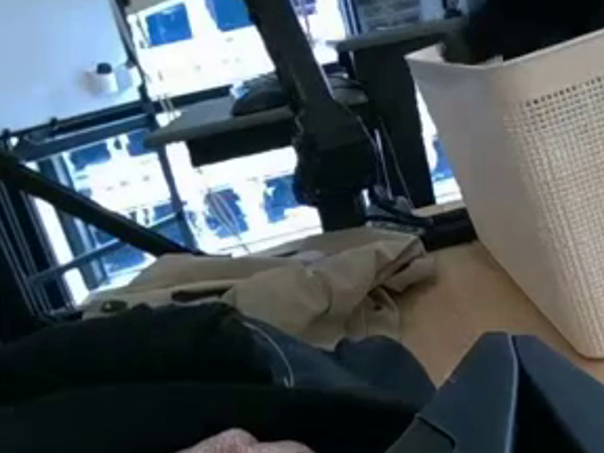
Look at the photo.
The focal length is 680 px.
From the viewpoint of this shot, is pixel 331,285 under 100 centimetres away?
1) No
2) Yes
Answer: 2)
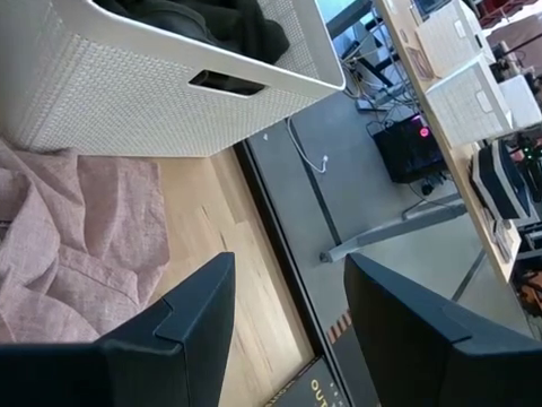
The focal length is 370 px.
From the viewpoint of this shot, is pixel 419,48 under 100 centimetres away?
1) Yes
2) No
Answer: 2)
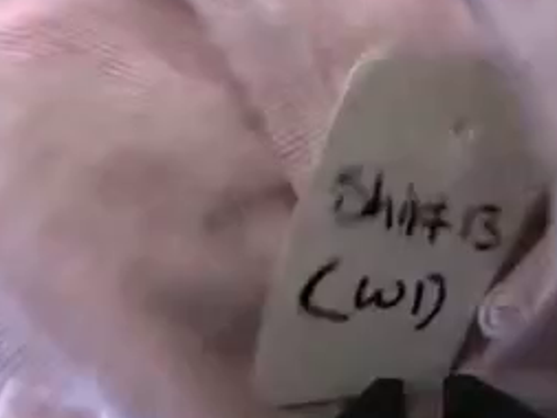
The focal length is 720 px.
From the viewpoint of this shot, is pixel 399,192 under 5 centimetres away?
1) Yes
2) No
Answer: 2)
